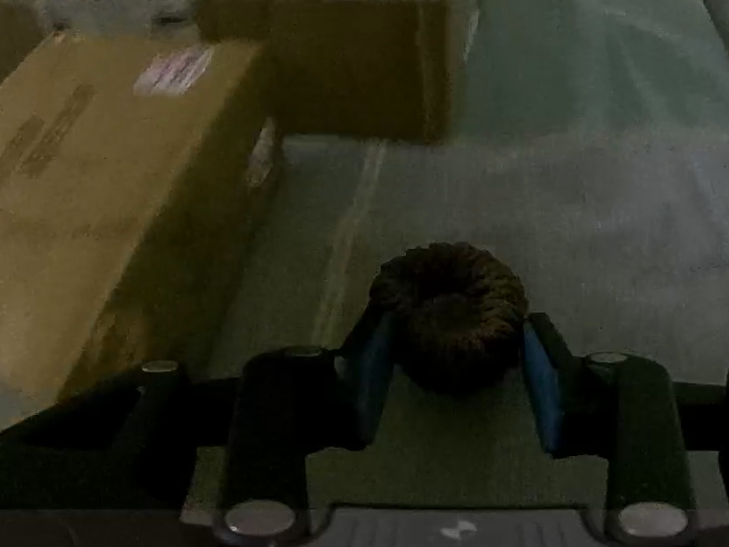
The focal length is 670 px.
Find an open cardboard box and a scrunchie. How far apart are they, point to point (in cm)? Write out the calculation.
Open cardboard box: at (339, 61), depth ≈ 21.6 cm
Scrunchie: at (451, 302), depth ≈ 13.5 cm
Gap across the image ≈ 7.4 cm
Depth gap = 21.6 − 13.5 = 8.1 cm
Total distance = √(gap across the image² + depth gap²) = √(7.4² + 8.1²) = 11.0 cm
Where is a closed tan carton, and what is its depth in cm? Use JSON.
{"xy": [71, 186], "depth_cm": 14.8}
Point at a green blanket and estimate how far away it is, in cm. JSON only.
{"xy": [571, 141], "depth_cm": 24.0}
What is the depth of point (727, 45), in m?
0.35
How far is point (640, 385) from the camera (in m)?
0.09
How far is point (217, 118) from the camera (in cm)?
17.4
